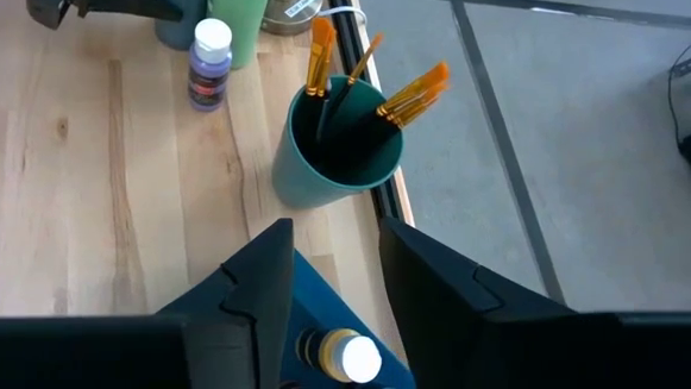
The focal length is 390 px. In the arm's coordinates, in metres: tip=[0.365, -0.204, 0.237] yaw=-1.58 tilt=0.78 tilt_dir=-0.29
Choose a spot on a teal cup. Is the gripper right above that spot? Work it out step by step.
Teal cup: pixel (328, 157)
Going straight down, the gripper lands at: (244, 301)
Gap right in the picture: about 0.058 m
Gap up in the picture: about 0.116 m
Picture right, in the arm's axes = (cos(yaw), sin(yaw)) = (cos(-1.58), sin(-1.58)) = (-0.009, -1.000)
Picture up, in the arm's axes = (-sin(yaw), cos(yaw)) = (1.000, -0.009)
Move = gap right * picture right + gap up * picture up = 0.058 * (-0.009, -1.000) + 0.116 * (1.000, -0.009) = (0.115, -0.059) m
Target = tip + move = (0.365, -0.204) + (0.115, -0.059) = (0.480, -0.263) m
Distance to move = sqrt(0.115^2 + (-0.059)^2) = 0.129 m
Lined up (within 0.02 m)? 0.129 >= 0.02, so no
